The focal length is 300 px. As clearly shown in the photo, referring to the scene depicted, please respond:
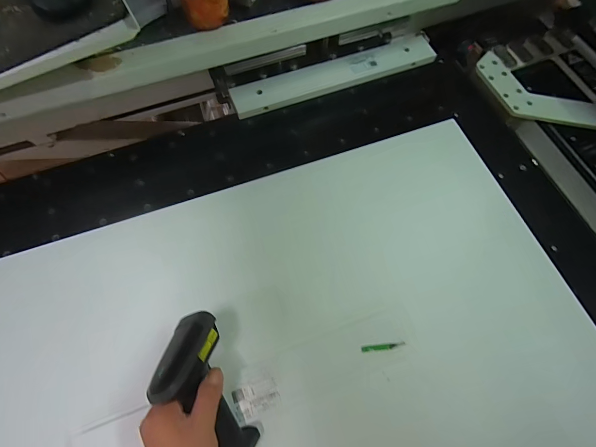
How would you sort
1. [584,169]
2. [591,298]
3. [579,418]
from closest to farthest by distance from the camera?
[579,418] → [591,298] → [584,169]

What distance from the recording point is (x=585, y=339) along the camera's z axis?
0.439 meters

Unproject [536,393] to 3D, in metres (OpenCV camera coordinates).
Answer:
(0.355, 0.254, 0.455)

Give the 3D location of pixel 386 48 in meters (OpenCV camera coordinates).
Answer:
(0.181, -0.360, 0.626)

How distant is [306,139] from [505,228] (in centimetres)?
36.6

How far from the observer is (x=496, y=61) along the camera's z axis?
62.8cm

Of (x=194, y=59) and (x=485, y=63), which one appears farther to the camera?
(x=485, y=63)

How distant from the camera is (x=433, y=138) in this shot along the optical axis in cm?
54.4

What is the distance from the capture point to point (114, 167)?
52.1cm

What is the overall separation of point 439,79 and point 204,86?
0.558m

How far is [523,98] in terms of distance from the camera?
594mm

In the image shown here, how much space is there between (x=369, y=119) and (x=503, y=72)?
301 mm

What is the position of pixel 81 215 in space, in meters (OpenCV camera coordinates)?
(-0.348, -0.013, 0.488)

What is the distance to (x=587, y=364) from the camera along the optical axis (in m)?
0.435

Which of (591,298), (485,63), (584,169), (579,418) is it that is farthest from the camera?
(485,63)

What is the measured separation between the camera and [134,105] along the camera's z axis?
2.491 feet

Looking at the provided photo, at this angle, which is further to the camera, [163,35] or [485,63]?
[485,63]

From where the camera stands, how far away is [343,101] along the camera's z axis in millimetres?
589

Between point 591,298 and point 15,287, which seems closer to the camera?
point 15,287

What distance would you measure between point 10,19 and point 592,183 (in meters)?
0.888

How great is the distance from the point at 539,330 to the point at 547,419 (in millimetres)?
122

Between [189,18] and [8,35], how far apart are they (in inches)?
8.39

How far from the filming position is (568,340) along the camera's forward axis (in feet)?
1.477
